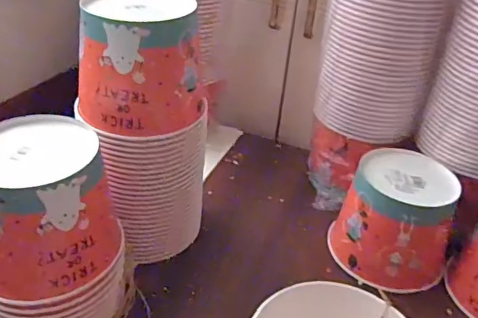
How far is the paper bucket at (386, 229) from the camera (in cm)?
66.5
